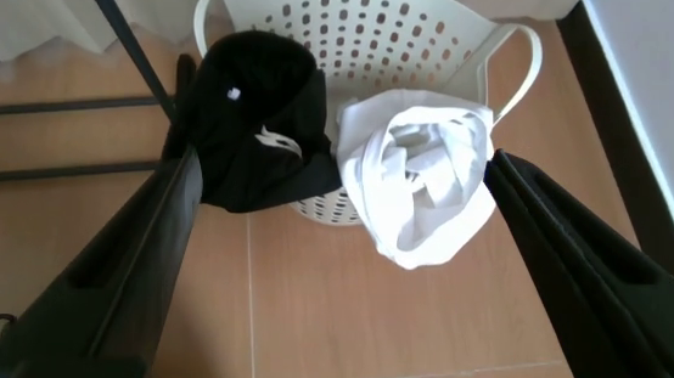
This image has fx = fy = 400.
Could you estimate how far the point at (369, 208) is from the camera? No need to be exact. Roughly 49 cm
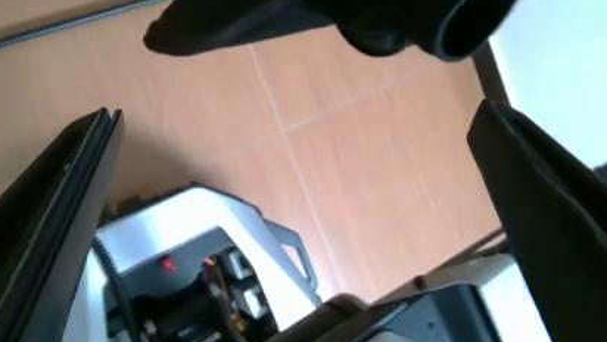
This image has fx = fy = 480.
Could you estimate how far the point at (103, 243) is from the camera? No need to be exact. Roughly 89 cm
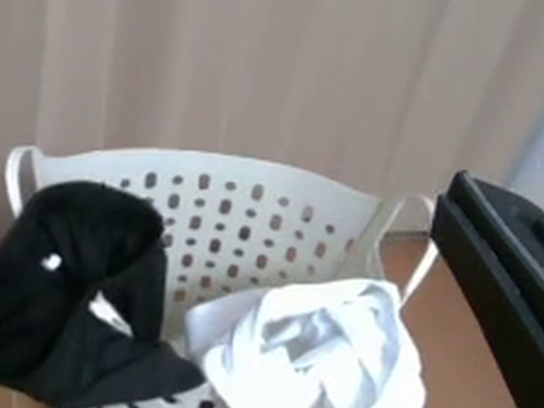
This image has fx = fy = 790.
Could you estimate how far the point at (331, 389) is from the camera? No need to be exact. Roughly 75 cm
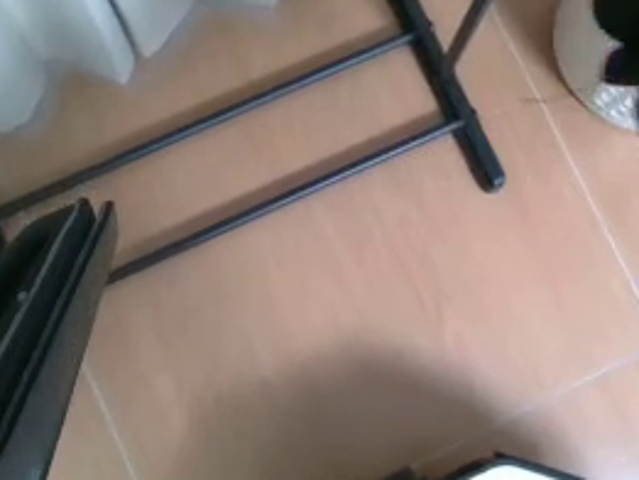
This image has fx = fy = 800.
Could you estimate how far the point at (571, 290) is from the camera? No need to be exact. Roughly 126 cm
